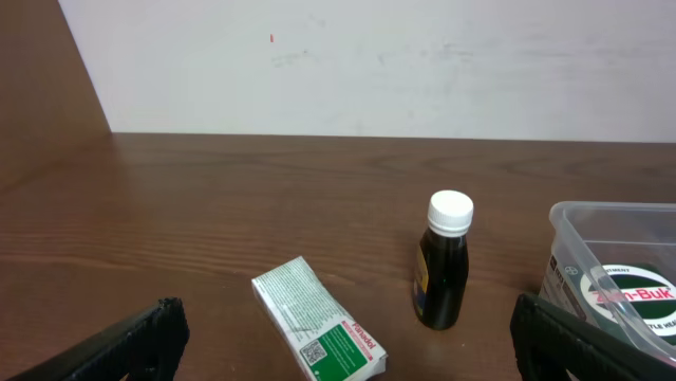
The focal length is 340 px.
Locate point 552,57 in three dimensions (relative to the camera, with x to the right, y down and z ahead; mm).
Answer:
(313, -197, 502)

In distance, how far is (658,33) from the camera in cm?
47.1

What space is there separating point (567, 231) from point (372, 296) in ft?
0.531

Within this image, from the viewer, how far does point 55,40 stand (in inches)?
21.84

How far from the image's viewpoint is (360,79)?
0.556 m

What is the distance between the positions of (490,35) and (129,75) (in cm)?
60.5

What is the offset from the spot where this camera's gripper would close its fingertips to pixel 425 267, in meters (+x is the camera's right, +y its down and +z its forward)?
(0.064, 0.023, 0.160)

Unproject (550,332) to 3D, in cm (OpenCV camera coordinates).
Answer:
(4.5, 3.0, 7.3)

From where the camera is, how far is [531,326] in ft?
0.260

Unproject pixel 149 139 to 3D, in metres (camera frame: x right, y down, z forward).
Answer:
(-0.359, -0.098, 0.640)

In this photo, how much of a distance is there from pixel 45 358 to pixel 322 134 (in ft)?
1.531

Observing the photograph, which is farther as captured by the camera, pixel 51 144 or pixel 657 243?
pixel 51 144

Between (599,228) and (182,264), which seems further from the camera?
(182,264)

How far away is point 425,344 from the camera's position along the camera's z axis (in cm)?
26.6

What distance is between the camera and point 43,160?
0.551 metres

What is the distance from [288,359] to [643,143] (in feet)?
2.103

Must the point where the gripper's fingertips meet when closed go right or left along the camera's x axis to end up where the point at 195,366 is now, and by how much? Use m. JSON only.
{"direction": "left", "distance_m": 0.108}

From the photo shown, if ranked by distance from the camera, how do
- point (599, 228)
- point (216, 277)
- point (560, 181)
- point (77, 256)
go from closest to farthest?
point (599, 228)
point (216, 277)
point (77, 256)
point (560, 181)

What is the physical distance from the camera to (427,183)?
47.1 centimetres

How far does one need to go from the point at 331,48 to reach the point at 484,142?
11.66 inches

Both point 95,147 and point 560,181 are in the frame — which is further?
point 95,147

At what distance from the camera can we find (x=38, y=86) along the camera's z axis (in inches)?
21.03

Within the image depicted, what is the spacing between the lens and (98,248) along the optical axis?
37.8 centimetres

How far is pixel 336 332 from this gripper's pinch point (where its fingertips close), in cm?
16.0

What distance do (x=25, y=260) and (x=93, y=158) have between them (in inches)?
10.53

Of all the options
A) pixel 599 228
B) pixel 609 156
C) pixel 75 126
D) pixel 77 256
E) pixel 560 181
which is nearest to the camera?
pixel 599 228

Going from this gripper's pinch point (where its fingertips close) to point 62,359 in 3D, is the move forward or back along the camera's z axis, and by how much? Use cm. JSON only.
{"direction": "back", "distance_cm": 3.2}
